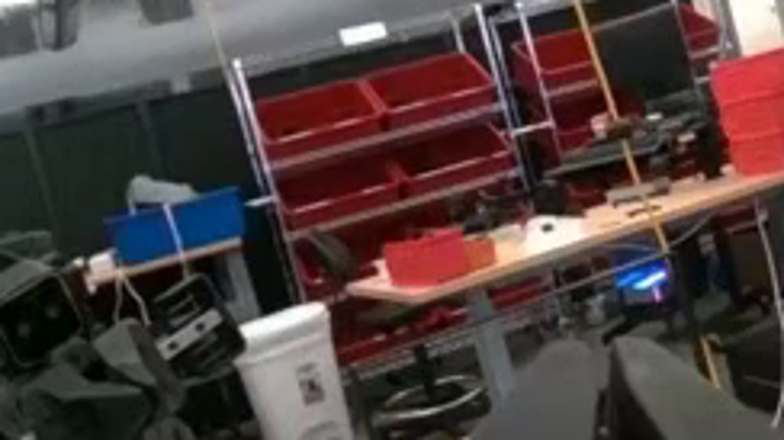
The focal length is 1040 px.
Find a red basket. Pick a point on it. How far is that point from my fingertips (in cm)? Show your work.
Where the fingertips would meet: pixel (594, 386), depth ≈ 10.9 cm
Red basket: pixel (441, 85), depth ≈ 468.9 cm
Ahead = object depth - fingertip depth = 468.9 - 10.9 = 458.0 cm
Right of the fingertips ≈ -24.5 cm
Down from the fingertips ≈ -57.7 cm
Total distance = sqrt(ahead^2 + right^2 + down^2) = sqrt(458.0^2 + (-24.5)^2 + (-57.7)^2) = 462.3 cm
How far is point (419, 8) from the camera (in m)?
5.021
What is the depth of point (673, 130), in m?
3.759
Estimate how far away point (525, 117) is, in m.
4.850
